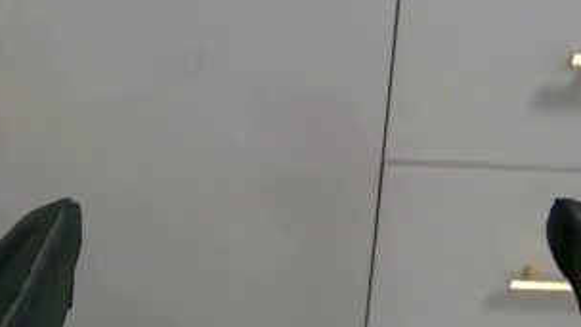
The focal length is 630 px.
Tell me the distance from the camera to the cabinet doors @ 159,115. approximately 472 mm
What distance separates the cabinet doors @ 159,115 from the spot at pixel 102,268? approximately 173 mm
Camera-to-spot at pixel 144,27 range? approximately 438 mm
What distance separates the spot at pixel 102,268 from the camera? approximately 558 mm
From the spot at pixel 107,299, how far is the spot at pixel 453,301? approximately 321 mm
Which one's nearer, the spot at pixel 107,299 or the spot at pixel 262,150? the spot at pixel 262,150
